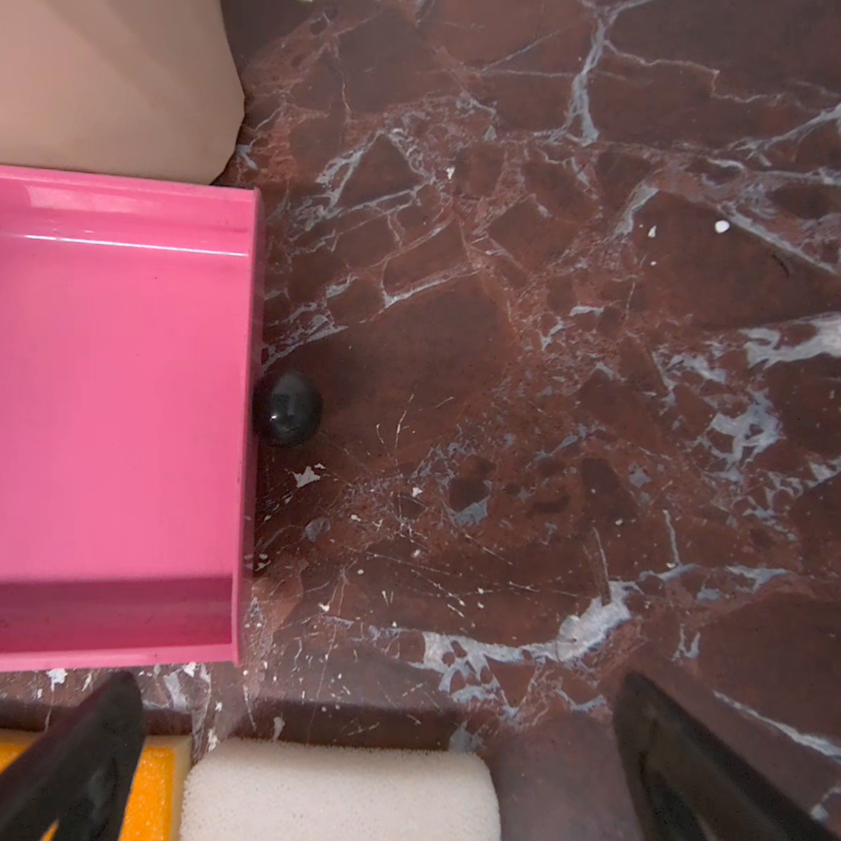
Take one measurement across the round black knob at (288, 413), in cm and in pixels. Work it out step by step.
Physical size ≈ 2.8 cm
Edges: (288, 371), (288, 446)
Size in pixels = 446 - 371 = 75 px
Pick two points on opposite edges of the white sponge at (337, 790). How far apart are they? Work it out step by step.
Physical size ≈ 11.2 cm
Edges: (184, 790), (494, 790)
Size in pixels = 494 - 184 = 310 px
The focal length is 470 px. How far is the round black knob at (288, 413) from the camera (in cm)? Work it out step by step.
Depth = focal length · physical size / size in pixels = 470 · 2.8 / 75 = 17.5 cm
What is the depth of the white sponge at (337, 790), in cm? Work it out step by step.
Depth = focal length · physical size / size in pixels = 470 · 11.2 / 310 = 17.0 cm
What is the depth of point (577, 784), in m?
0.18
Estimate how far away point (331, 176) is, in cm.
26.1
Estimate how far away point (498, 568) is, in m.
0.20
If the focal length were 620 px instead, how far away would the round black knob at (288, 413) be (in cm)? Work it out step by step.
Depth = focal length · physical size / size in pixels = 620 · 2.8 / 75 = 23.1 cm
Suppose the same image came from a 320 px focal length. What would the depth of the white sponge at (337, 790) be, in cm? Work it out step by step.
Depth = focal length · physical size / size in pixels = 320 · 11.2 / 310 = 11.6 cm
